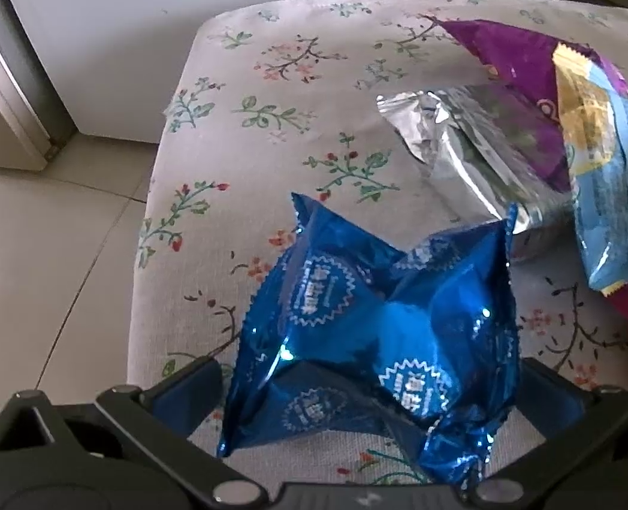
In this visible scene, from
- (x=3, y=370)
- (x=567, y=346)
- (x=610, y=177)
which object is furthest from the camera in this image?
(x=3, y=370)

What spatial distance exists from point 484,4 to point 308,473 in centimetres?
32.8

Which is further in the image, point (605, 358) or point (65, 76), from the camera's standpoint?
point (65, 76)

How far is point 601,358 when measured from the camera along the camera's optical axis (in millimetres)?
140

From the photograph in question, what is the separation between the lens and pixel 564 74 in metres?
0.126

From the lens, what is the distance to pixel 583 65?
0.419 feet

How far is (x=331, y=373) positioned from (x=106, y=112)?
0.581 metres

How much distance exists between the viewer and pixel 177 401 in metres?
0.108

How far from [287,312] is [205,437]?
6.6cm

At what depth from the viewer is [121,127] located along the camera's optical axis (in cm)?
57.7

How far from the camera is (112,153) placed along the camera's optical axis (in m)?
0.620

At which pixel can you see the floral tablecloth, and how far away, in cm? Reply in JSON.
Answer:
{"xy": [278, 105], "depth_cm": 22.6}

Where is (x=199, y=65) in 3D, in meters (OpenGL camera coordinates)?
(-0.075, 0.118, -0.257)

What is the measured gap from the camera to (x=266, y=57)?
254mm

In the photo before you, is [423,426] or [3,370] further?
[3,370]

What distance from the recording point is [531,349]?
14.6 cm

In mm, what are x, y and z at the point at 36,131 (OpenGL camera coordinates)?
(-436, 187, -577)

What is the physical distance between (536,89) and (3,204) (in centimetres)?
74.9
